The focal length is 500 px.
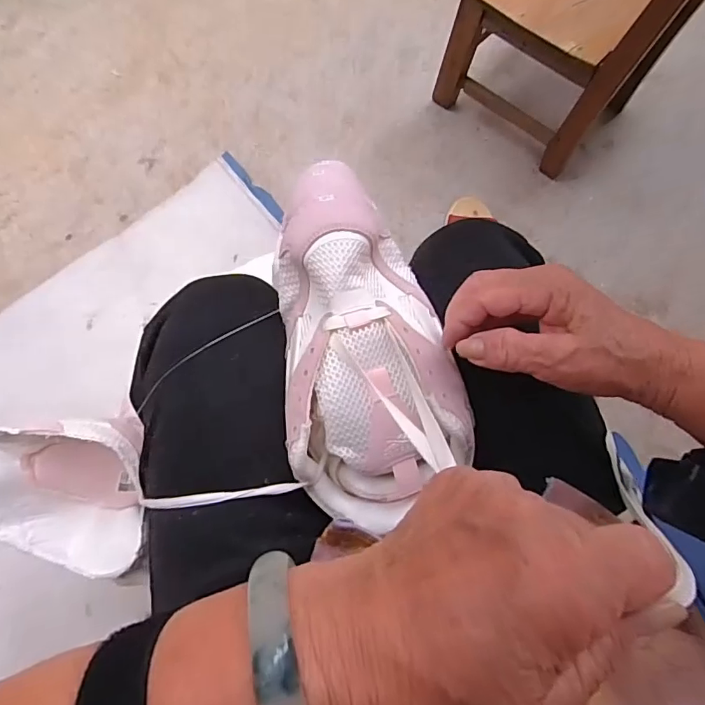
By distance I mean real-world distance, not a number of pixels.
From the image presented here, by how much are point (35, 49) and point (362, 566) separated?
1.18 m

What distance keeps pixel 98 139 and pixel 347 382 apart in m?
0.84

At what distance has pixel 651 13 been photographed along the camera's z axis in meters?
0.52

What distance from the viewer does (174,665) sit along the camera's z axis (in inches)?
6.48

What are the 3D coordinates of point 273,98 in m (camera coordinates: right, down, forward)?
(-0.151, -0.494, 0.890)

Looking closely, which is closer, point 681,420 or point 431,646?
point 431,646

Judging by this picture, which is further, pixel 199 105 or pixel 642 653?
pixel 199 105

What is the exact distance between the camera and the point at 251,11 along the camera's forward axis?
0.92 m

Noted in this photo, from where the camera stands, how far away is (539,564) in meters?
0.15

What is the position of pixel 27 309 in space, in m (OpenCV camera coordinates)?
(-0.524, -0.077, 0.799)

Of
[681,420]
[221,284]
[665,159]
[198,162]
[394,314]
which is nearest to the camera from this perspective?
[681,420]

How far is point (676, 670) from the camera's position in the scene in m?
0.25

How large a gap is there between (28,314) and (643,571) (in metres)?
0.89

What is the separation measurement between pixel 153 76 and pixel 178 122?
0.13m

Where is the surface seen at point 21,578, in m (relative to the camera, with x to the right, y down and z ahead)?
(-0.471, 0.311, 0.765)

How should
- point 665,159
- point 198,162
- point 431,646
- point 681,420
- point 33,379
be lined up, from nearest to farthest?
point 431,646 → point 681,420 → point 33,379 → point 198,162 → point 665,159

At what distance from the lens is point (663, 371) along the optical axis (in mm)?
251

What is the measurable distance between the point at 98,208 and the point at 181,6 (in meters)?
0.47

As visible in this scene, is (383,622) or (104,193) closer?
(383,622)

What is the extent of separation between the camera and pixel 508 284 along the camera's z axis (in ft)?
0.87

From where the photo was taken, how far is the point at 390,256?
0.35m

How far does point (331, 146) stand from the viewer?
0.88 m

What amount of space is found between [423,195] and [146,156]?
0.51 meters
